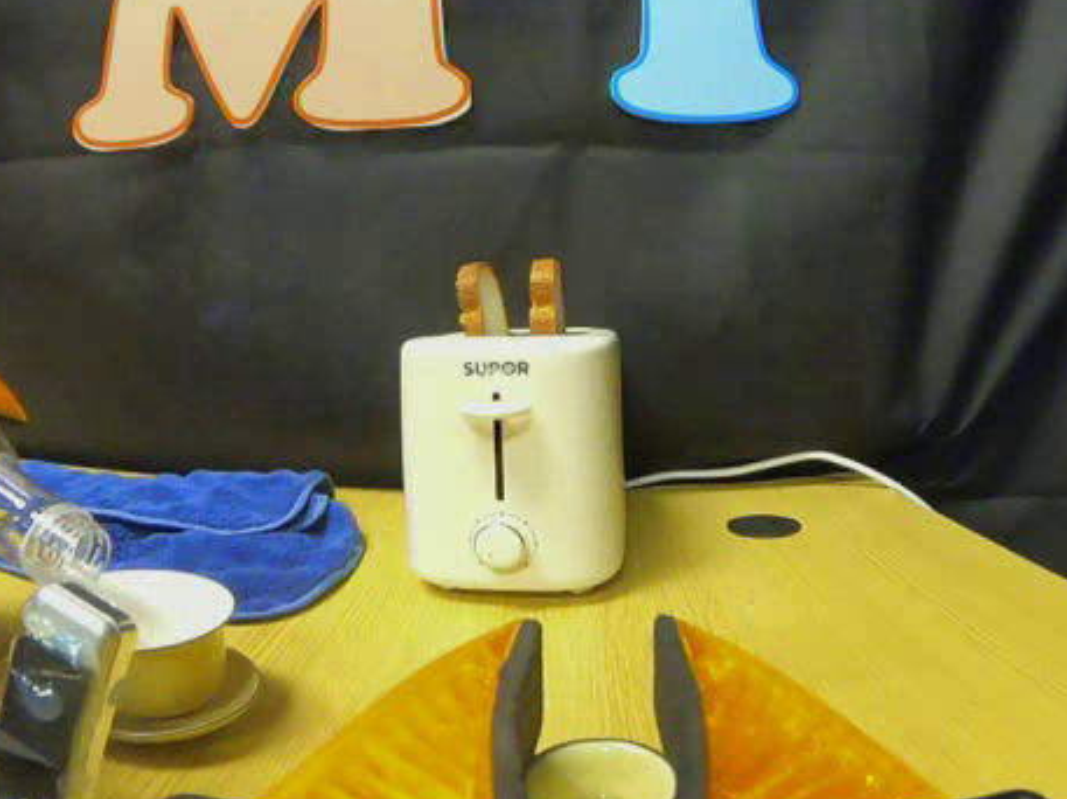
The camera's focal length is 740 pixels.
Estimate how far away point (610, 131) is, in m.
0.66
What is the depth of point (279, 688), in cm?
28.6
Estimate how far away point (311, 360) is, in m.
0.66
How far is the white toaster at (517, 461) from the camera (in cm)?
45.3
